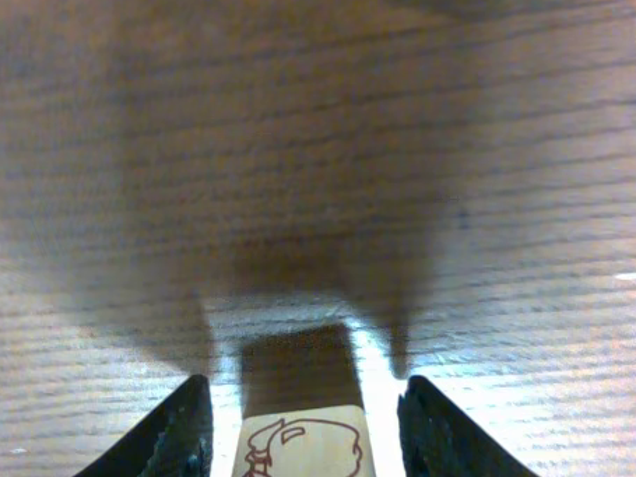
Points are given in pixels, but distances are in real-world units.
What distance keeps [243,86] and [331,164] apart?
21mm

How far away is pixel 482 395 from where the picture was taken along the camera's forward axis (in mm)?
104

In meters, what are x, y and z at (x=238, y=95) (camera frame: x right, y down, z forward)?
(-0.014, -0.025, 0.081)

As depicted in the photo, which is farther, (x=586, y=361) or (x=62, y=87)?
(x=586, y=361)

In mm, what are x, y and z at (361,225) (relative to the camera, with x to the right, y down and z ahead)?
(8, -2, 90)

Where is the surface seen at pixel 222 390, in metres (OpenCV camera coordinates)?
(-0.022, 0.035, 0.102)

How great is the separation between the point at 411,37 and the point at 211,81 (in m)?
0.035

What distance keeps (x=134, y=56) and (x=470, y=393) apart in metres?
0.098

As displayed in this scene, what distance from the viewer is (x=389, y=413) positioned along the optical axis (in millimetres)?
105

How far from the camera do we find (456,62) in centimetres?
8.0

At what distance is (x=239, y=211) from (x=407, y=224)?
3.3cm

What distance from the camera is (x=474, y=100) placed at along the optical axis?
0.270ft

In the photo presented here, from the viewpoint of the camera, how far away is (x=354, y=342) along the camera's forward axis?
0.098 m

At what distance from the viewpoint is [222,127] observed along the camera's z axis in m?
0.082

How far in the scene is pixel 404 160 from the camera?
0.086m

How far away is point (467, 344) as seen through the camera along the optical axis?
9.9cm

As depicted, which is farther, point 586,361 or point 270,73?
point 586,361

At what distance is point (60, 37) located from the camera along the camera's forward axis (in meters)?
0.076

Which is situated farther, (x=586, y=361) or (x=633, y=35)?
(x=586, y=361)

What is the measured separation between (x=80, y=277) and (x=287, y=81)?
5.7cm

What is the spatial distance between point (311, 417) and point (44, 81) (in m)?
0.080
